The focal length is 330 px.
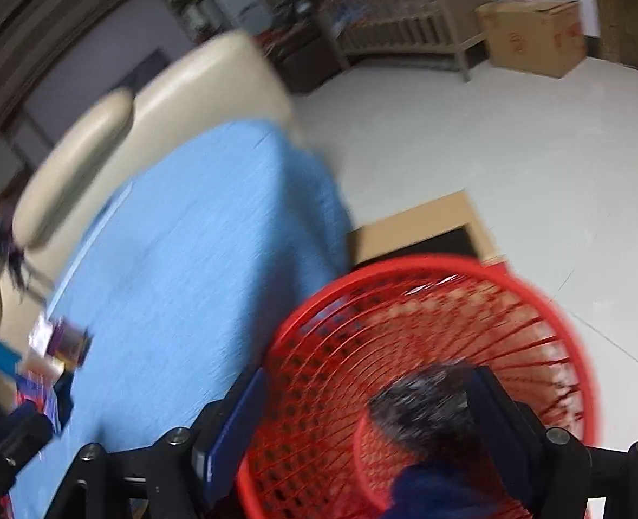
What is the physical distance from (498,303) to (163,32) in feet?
16.380

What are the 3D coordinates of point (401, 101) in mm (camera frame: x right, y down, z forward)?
(419, -861, 1630)

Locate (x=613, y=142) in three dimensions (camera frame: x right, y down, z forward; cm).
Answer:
(104.0, -45.4, 79.8)

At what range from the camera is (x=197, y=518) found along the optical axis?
47 mm

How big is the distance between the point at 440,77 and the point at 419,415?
6.267ft

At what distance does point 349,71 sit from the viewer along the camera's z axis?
2367 mm

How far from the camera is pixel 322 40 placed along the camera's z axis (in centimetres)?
223.4

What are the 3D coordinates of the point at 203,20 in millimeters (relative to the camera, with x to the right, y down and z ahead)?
(-1726, -3301, 3581)

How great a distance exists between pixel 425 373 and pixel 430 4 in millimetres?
1754

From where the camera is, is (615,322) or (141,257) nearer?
(141,257)

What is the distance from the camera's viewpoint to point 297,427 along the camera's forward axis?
25.7cm

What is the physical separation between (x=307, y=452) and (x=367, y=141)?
1475 millimetres

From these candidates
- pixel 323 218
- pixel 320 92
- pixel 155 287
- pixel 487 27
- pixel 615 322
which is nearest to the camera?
pixel 155 287

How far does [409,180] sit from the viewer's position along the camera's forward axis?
1.196 meters

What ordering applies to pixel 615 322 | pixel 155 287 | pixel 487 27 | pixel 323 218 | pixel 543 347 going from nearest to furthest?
pixel 543 347, pixel 155 287, pixel 323 218, pixel 615 322, pixel 487 27

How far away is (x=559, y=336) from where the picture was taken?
0.153 meters

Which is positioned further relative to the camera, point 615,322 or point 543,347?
point 615,322

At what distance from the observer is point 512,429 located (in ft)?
0.221

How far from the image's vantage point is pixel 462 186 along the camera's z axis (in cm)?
104.2

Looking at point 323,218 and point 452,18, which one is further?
point 452,18

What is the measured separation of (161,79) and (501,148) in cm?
114.7

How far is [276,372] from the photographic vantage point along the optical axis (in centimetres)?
25.1

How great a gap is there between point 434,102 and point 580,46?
0.964 m
